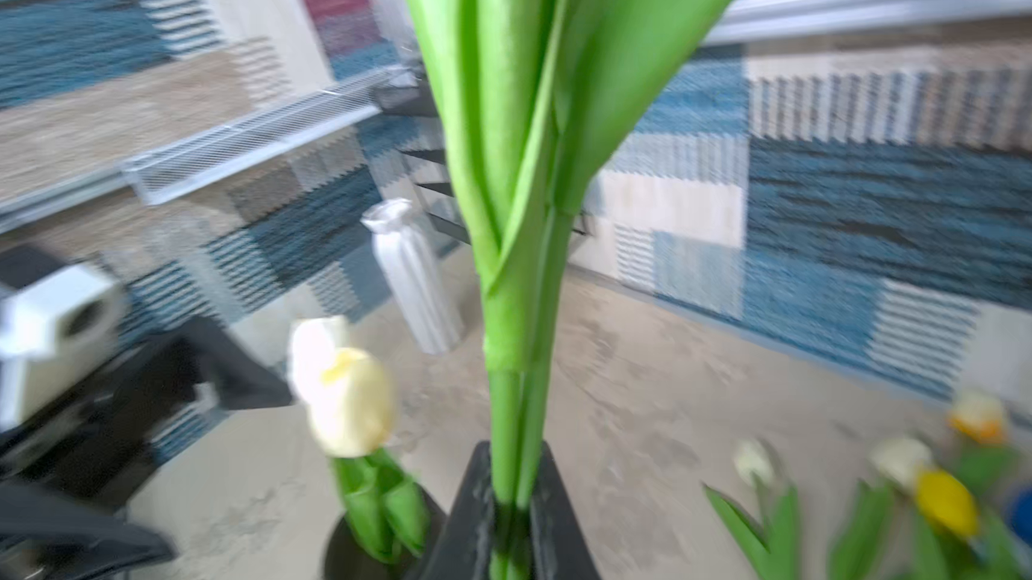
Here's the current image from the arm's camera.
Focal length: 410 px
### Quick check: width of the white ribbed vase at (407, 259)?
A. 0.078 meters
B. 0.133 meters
A

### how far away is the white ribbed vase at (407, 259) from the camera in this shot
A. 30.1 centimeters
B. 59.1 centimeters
B

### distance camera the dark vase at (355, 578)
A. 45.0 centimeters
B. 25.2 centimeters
B

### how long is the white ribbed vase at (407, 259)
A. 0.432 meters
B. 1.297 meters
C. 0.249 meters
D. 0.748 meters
C

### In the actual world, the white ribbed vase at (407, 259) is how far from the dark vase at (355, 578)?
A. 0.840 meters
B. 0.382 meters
B

